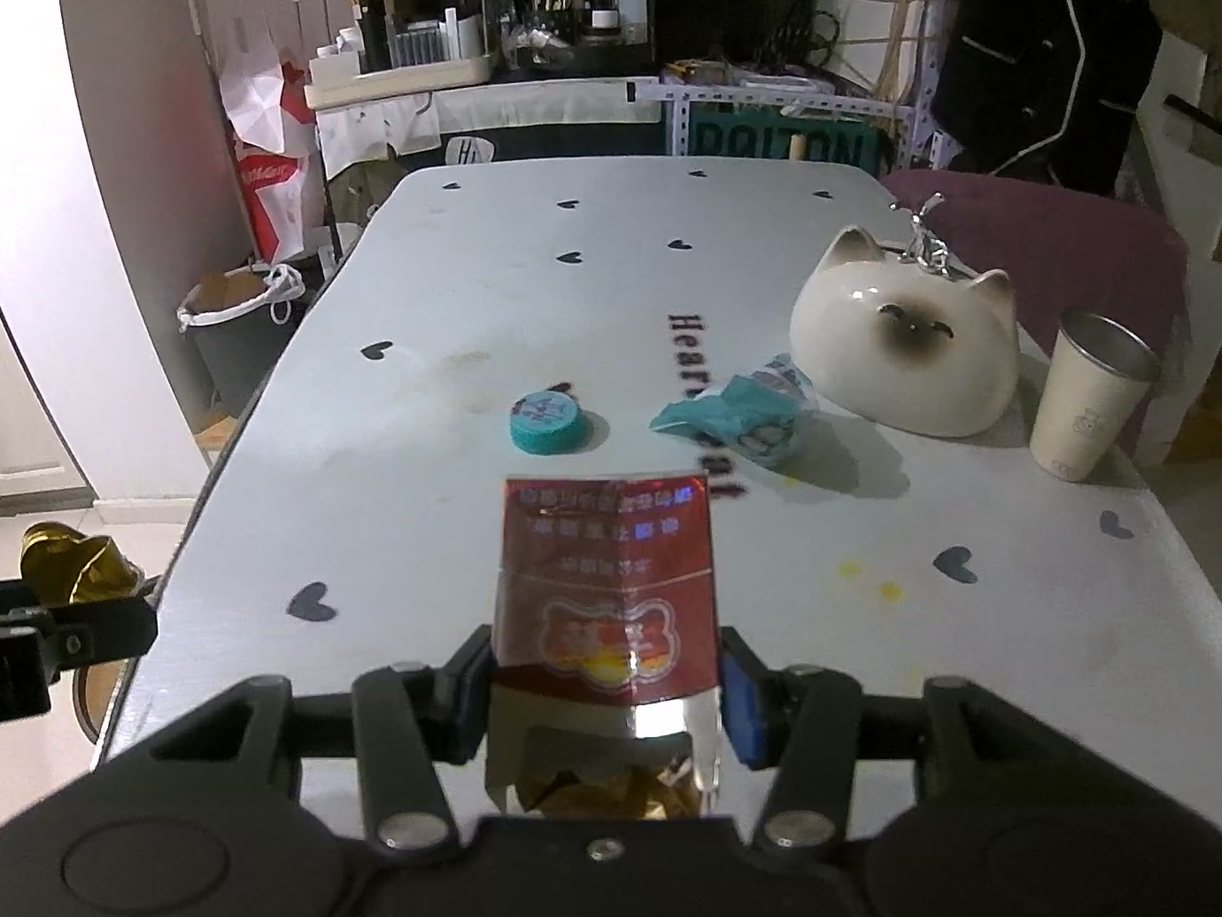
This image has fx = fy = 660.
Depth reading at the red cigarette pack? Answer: 5.5 in
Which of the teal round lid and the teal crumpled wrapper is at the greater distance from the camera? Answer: the teal round lid
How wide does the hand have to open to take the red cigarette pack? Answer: 1.8 in
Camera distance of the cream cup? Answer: 13.8 in
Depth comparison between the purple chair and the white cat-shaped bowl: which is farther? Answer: the purple chair
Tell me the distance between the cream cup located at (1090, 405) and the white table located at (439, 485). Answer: 16.9 in
